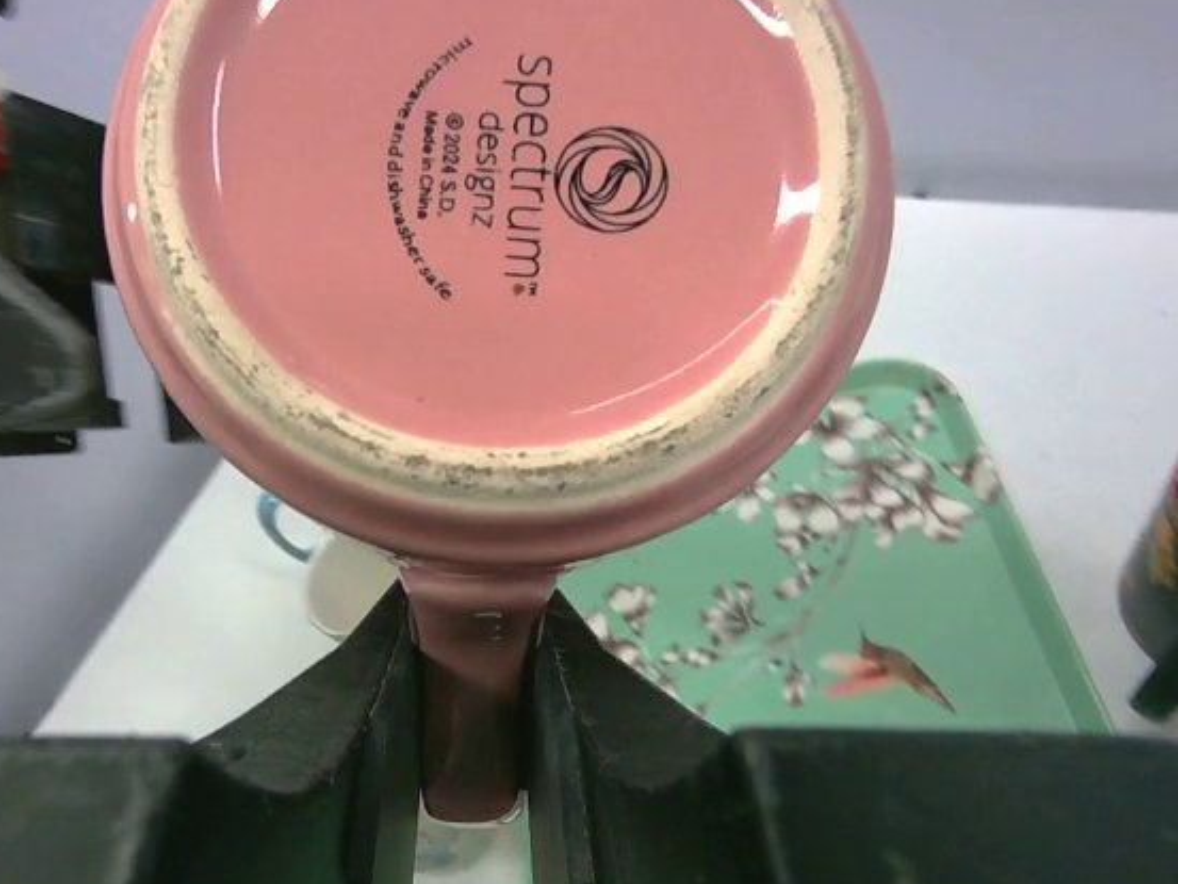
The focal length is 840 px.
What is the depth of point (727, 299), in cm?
8.8
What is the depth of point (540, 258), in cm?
8.8
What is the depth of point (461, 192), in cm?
8.7
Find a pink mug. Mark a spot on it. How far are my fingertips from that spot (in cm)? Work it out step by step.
Where the fingertips would meet: pixel (475, 601), depth ≈ 14.9 cm
Pink mug: pixel (503, 273), depth ≈ 8.7 cm
Ahead = object depth - fingertip depth = 8.7 - 14.9 = -6.2 cm
Right of the fingertips ≈ 0.4 cm
Down from the fingertips ≈ -4.2 cm
Total distance = √(ahead² + right² + down²) = √((-6.2)² + 0.4² + (-4.2)²) = 7.5 cm
